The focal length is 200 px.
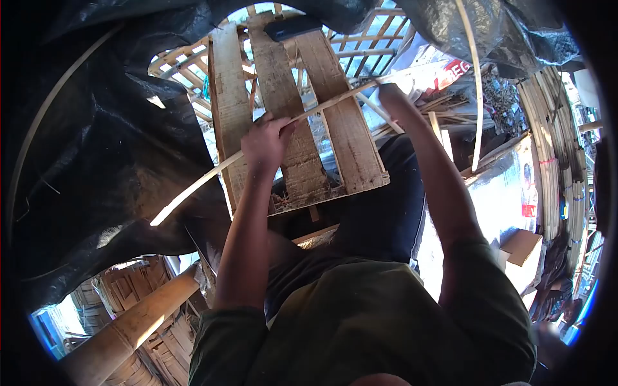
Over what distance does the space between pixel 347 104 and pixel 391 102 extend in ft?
0.34

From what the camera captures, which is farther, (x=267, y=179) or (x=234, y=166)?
(x=234, y=166)

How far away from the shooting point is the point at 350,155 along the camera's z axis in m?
0.41

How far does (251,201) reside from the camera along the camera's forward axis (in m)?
0.33

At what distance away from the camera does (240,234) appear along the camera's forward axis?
0.30 meters

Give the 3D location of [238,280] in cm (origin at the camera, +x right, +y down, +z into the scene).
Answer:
(-10.5, 14.2, 26.7)

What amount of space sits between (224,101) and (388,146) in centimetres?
48.4

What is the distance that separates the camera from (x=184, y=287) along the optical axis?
1.503 feet

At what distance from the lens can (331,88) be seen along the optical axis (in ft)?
1.38

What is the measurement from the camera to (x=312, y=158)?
406 mm

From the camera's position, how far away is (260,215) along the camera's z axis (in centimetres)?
33.0

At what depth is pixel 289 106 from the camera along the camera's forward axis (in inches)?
16.33

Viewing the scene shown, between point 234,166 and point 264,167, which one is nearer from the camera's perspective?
point 264,167

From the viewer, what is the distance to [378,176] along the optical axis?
40.2 centimetres

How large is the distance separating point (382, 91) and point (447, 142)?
35.6 cm

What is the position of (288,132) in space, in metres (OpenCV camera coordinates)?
(-0.038, -0.111, 0.383)

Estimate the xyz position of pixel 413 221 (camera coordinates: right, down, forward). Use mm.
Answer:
(266, 85, 440)

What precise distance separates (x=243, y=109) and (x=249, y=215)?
0.25 metres

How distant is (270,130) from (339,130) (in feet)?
0.51

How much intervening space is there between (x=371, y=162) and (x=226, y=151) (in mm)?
312
